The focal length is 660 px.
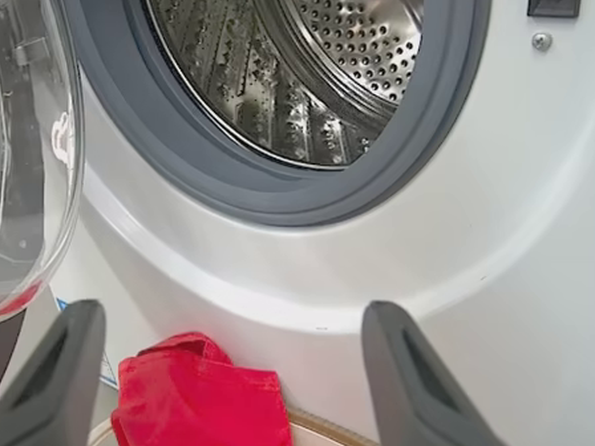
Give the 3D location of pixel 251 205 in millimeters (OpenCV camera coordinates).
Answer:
(-34, -13, 478)

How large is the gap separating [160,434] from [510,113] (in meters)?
0.34

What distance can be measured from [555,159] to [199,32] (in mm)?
371

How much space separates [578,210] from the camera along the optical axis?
1.082 ft

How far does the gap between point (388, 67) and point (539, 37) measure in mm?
386

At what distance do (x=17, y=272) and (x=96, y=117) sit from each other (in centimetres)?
22.2

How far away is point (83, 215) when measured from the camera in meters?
0.58

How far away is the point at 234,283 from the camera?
0.53m

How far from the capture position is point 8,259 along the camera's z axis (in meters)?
0.34

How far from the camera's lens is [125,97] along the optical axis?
0.51 m

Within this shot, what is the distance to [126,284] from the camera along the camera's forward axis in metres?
0.59

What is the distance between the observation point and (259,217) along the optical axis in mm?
483

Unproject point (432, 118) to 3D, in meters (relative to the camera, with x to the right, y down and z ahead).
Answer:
(0.072, -0.057, 0.364)

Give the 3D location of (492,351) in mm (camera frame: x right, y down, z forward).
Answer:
(112, 74, 398)

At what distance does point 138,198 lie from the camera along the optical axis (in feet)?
1.81

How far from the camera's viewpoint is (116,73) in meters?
0.51
